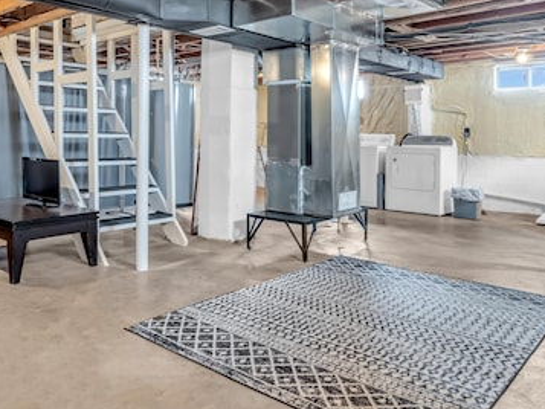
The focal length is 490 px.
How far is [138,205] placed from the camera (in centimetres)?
413

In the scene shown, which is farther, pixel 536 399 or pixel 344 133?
pixel 344 133

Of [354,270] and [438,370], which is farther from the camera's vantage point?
[354,270]

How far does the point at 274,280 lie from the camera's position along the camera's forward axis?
13.7 feet

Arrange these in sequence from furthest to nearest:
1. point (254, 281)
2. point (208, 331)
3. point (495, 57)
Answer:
point (495, 57) > point (254, 281) > point (208, 331)

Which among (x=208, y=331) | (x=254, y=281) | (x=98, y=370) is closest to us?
(x=98, y=370)

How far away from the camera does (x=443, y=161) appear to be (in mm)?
7633

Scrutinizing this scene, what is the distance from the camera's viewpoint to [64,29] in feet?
19.4

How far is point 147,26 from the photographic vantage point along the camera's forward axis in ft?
12.7

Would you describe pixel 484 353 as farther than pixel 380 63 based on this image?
No

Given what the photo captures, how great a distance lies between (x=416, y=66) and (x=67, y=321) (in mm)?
5975

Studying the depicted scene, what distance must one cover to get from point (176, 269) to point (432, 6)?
325 centimetres

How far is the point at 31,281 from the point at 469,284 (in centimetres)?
347

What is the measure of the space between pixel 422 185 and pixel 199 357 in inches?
227

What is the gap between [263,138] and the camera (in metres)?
10.4

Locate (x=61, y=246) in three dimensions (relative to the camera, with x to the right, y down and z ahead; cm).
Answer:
(-216, 43, 487)

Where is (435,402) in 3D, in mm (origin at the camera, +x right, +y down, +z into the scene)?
(697, 859, 2479)

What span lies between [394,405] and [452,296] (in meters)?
1.79

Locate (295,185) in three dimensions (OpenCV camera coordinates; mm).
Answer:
(208, -211, 5173)

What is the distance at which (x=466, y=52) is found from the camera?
748 cm

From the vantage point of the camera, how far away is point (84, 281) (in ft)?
12.5

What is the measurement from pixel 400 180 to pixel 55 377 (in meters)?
6.39

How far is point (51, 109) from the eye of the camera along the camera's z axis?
184 inches
